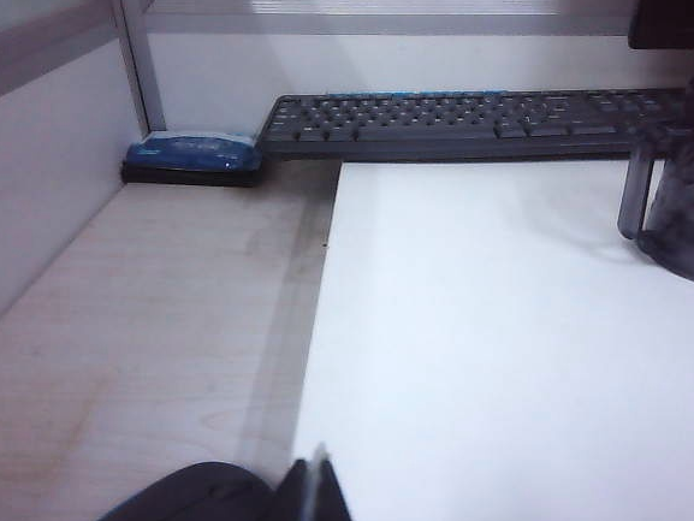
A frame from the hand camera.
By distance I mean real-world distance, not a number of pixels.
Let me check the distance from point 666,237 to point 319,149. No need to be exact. 25cm
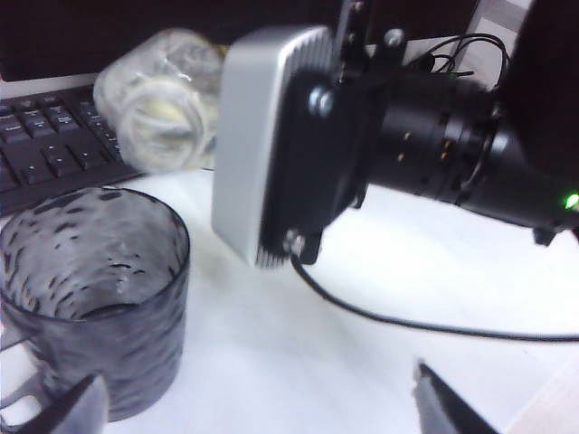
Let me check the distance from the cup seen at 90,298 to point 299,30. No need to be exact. 20cm
